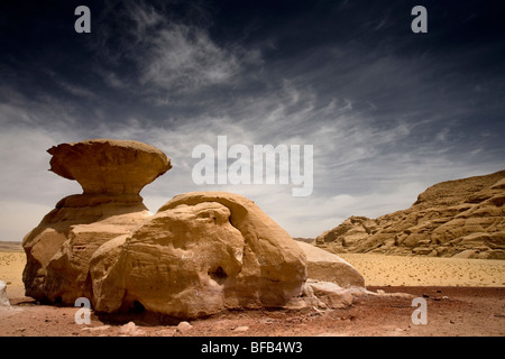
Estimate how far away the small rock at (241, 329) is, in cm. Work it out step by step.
Opposite edges: (233, 329), (249, 328)
Real size ≈ 29.0 cm
Size in pixels = √((249 - 233)² + (329 - 328)²) = 16 px
Focal length ≈ 290 px
Depth = focal length · real size / size in pixels = 290 · 29.0 / 16 = 525.6 cm
